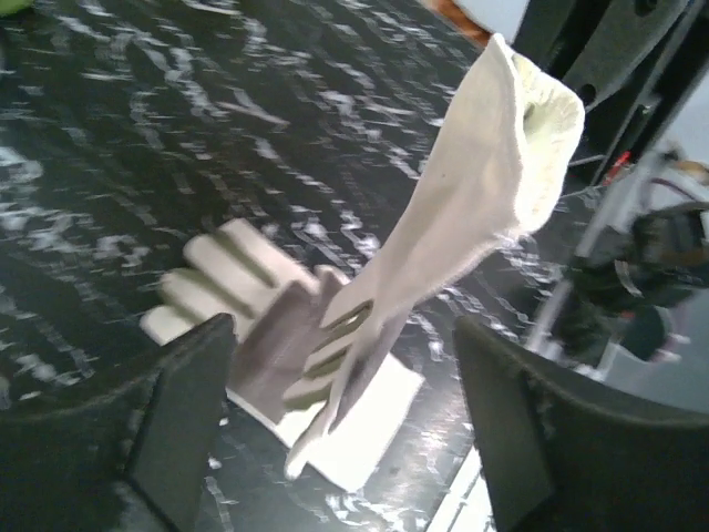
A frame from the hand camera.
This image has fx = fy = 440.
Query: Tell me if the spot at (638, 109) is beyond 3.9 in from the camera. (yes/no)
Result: Yes
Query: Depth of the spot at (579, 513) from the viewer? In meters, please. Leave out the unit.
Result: 0.071
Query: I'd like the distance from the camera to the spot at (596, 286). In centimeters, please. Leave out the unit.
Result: 49.5
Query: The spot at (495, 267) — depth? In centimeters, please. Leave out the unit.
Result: 50.7
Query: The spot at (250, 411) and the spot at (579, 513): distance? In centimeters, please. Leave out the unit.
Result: 34.5
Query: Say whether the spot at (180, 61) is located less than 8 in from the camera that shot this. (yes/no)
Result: No
